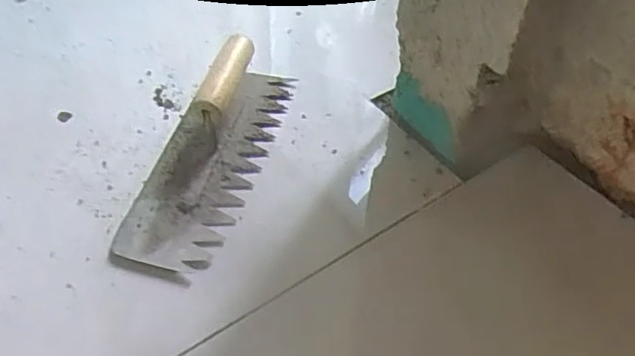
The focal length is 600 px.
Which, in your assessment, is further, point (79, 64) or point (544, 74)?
point (79, 64)

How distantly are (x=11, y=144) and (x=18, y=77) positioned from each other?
11.6cm

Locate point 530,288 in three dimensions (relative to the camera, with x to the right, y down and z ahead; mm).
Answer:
(213, 111, 599)

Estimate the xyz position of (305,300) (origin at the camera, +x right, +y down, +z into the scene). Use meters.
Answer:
(-0.011, 0.108, 0.527)

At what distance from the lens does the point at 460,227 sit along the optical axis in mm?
591

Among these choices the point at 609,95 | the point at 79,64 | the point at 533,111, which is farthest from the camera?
the point at 79,64

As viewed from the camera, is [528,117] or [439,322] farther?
[528,117]

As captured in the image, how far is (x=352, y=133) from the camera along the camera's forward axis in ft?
2.12

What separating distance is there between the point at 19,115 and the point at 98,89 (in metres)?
0.09

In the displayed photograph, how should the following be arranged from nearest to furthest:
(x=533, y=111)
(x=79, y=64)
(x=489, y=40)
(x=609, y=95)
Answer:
(x=489, y=40), (x=609, y=95), (x=533, y=111), (x=79, y=64)

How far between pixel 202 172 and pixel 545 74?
35.0 centimetres

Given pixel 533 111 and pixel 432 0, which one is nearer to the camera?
pixel 432 0

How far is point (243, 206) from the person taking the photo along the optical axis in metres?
0.57

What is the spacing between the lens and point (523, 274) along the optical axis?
0.60 metres

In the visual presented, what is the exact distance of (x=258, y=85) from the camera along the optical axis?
686mm

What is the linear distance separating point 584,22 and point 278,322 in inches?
14.57

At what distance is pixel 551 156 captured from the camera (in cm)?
64.4

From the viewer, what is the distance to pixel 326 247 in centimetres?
56.2

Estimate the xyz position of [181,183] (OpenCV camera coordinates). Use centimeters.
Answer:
(-13.3, 0.6, 58.6)

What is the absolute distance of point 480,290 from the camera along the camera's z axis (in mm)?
587

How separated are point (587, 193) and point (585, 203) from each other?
0.01 meters

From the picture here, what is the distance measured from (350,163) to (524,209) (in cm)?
18.0

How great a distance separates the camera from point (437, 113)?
607mm
